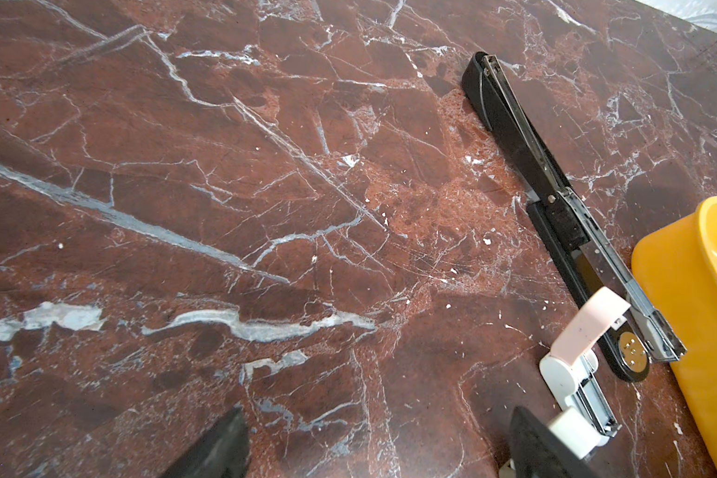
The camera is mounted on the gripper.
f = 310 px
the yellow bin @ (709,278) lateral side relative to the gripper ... Right.
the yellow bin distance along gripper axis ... 13cm.
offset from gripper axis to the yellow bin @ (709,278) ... Right 24cm, down 3cm.
